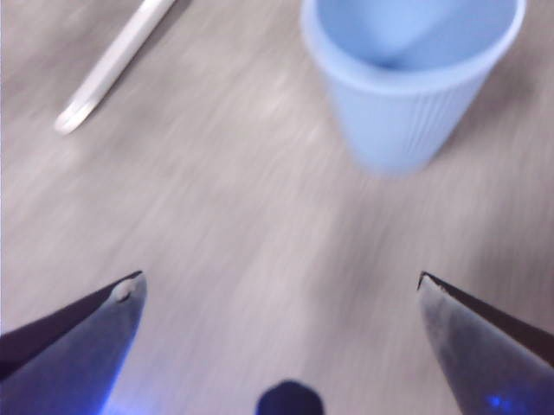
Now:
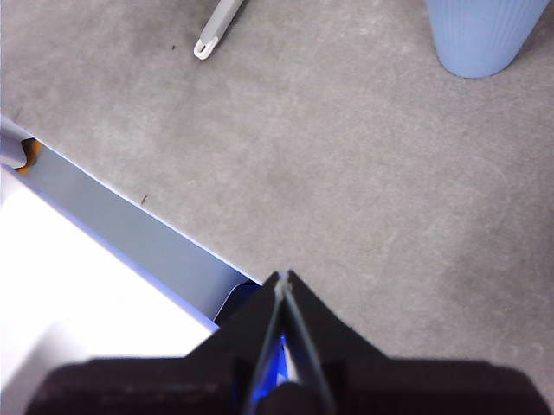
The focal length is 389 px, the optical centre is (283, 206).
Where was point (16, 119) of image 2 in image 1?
out of view
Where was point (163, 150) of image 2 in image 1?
[0, 247]
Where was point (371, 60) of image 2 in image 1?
[274, 147]
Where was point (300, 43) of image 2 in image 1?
[191, 120]
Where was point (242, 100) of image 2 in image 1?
[114, 185]
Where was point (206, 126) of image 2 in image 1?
[62, 216]
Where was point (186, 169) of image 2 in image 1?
[27, 275]
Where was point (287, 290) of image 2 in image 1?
on the gripper
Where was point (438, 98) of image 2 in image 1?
[350, 196]
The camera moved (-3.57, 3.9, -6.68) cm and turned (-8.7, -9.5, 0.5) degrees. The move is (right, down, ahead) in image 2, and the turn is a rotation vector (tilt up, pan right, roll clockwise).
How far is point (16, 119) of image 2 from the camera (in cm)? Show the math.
Same point in image 1: out of view, so can't triangulate
Depth by eye: about 45.6 cm
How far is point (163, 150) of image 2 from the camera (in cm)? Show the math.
Same point in image 1: (0, 247)
Lens distortion: small
Without the rotation = (0, 247) rotated by (8.7, 9.5, -0.5) degrees = (90, 189)
Disparity in x = 90 - 163 = -73 px
Pixels from centre = 90 - 283 = -193 px
Depth = (focal length * move right - pixels from centre * move ahead) / disparity = (389 * (-3.57) - (-193) * (-6.68)) / (-73) = (-1388.73 - 1289.24) / (-73) = -2677.97 / (-73) = 36.7 cm
